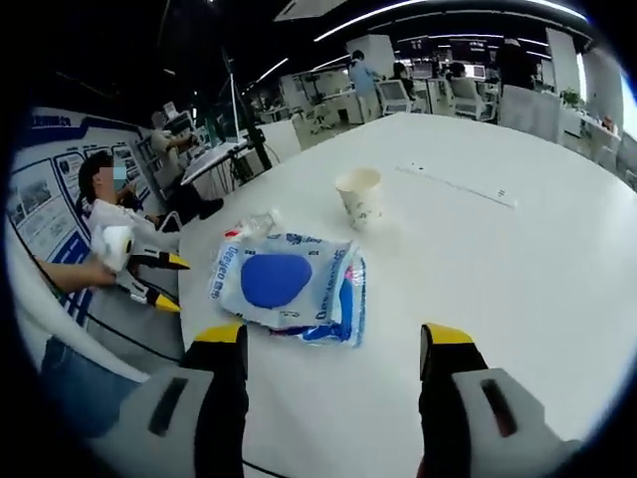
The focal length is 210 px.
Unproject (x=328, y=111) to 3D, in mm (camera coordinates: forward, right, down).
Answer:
(4326, 3, -2846)

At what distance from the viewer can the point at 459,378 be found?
5.2 centimetres

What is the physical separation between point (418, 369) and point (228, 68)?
93.7 cm

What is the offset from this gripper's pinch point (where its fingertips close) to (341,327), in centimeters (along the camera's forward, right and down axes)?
(8.7, 0.3, 4.8)

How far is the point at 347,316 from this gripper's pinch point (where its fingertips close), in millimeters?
106

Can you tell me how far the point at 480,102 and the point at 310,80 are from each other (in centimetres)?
430.9

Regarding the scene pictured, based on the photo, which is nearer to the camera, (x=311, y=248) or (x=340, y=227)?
(x=311, y=248)

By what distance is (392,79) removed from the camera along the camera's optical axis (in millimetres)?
2294

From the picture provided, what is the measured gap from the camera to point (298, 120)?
14.224 feet

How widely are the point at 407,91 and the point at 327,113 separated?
253.7 centimetres

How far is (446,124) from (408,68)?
9.691 ft

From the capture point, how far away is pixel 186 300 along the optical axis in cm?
33.0

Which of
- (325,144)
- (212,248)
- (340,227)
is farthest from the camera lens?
(325,144)

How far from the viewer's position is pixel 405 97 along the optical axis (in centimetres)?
219.3

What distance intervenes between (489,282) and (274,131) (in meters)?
2.244

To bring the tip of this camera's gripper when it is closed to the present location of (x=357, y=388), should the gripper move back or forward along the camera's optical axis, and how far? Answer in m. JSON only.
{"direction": "forward", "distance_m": 0.037}

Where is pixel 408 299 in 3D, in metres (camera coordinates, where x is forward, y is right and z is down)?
(0.226, 0.093, 0.077)

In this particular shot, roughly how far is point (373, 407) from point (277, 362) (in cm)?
12.1

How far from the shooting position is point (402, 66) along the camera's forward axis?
2.150 metres

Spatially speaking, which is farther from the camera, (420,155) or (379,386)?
(420,155)

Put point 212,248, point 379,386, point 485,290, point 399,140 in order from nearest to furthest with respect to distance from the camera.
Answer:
1. point 379,386
2. point 485,290
3. point 212,248
4. point 399,140

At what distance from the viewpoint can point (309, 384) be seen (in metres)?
0.179

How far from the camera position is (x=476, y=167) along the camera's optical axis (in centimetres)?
38.6

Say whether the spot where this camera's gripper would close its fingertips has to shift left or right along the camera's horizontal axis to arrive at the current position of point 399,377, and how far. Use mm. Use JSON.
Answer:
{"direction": "right", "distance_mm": 57}

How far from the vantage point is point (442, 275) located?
23.3cm

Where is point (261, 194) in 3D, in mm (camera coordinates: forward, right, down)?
(587, -197, -112)
